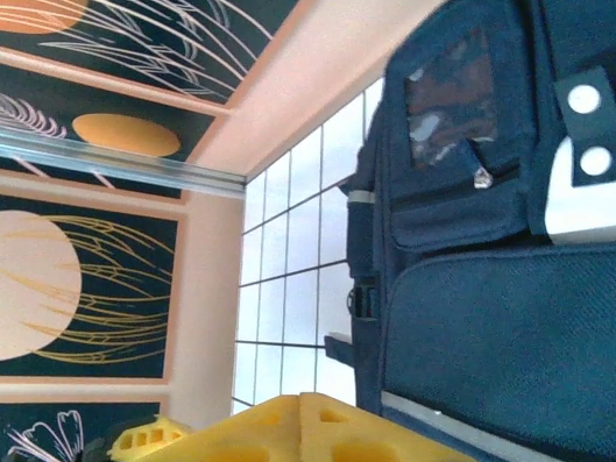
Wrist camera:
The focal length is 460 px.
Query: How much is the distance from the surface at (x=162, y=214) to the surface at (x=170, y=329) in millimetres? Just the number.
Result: 227
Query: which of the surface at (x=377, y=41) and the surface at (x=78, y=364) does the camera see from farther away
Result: surface at (x=78, y=364)
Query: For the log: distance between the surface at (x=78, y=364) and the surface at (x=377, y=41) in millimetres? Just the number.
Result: 707
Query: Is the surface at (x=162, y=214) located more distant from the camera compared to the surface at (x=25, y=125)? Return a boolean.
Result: true
